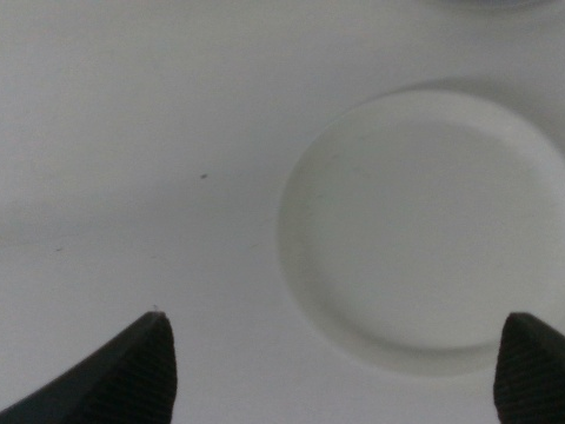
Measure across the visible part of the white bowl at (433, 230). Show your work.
Real span: about 18.7 cm
Edge pixels: (310, 318), (554, 143)
Apparent span = sqrt((554 - 310)^2 + (318 - 143)^2) = 300 px
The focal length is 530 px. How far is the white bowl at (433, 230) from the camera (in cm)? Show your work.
Depth = focal length * real span / apparent span = 530 * 18.7 / 300 = 33.0 cm
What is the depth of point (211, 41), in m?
0.425
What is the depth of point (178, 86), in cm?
41.8
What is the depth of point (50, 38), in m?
0.465
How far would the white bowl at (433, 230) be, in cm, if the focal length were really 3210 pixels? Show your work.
Depth = focal length * real span / apparent span = 3210 * 18.7 / 300 = 200.1 cm
